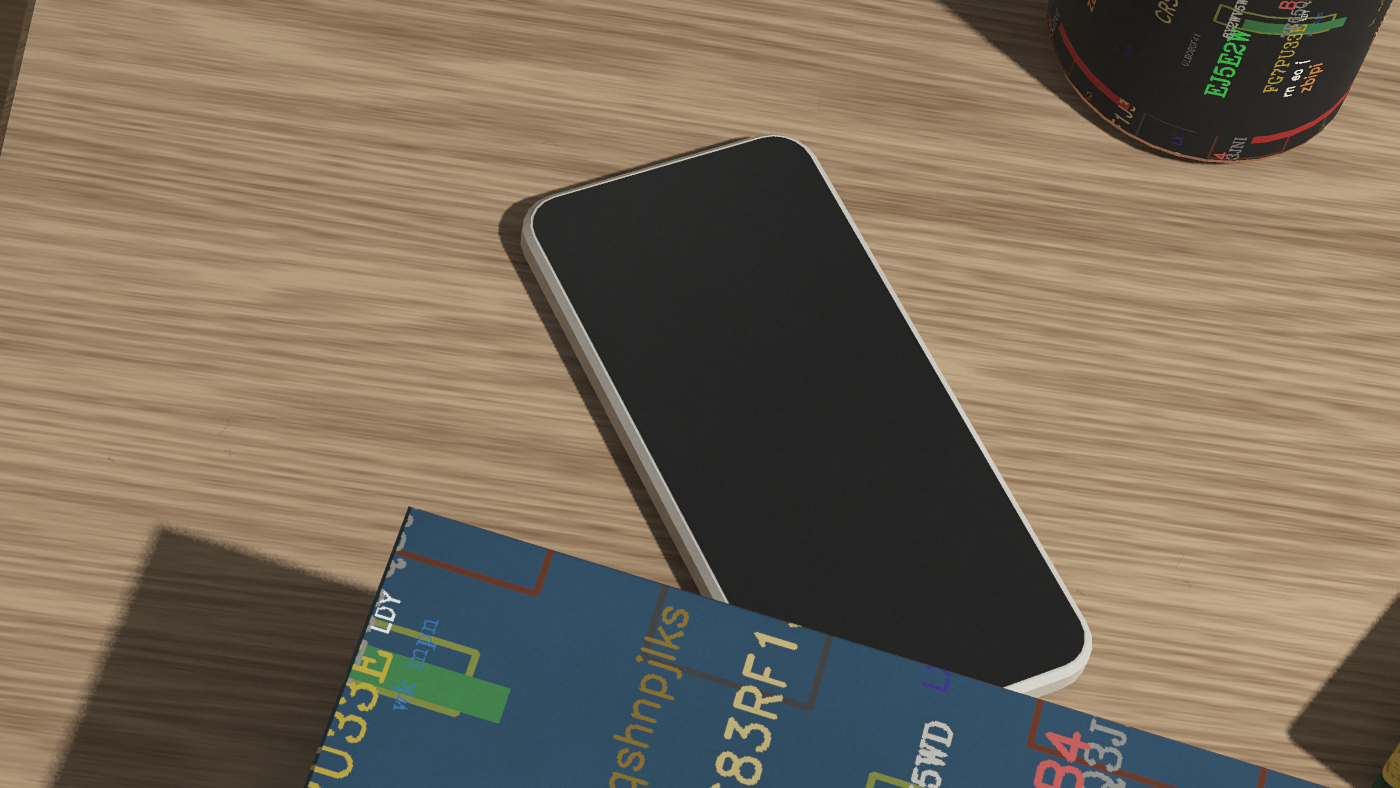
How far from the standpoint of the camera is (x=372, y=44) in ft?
2.62

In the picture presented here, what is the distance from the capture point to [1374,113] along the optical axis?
0.83 meters

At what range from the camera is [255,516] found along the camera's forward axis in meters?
0.72

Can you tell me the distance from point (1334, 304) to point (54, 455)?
0.29 metres

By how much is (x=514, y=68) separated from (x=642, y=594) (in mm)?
185

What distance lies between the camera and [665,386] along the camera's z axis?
748 mm

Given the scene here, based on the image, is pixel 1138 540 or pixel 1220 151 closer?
pixel 1138 540

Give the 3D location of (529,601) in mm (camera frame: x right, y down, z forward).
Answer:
(-32, 39, 653)

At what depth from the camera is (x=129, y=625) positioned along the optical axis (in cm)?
70.7

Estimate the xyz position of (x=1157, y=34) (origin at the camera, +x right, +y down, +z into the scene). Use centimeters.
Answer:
(10.2, -8.0, 78.4)

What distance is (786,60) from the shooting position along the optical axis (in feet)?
2.67

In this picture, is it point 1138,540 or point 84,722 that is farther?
point 1138,540

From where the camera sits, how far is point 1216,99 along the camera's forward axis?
0.79m

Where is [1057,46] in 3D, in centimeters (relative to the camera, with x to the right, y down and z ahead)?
(8.3, -8.1, 81.9)

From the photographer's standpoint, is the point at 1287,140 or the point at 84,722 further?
the point at 1287,140

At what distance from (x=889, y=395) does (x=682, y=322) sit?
4.7 centimetres

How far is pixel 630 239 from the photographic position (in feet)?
2.52

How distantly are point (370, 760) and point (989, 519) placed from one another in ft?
0.56

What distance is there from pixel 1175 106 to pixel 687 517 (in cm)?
15.8

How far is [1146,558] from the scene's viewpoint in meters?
0.75

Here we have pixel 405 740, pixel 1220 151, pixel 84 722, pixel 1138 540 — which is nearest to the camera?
pixel 405 740

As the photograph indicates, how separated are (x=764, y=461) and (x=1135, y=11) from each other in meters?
0.14

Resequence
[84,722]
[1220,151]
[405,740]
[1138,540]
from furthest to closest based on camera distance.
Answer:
[1220,151]
[1138,540]
[84,722]
[405,740]
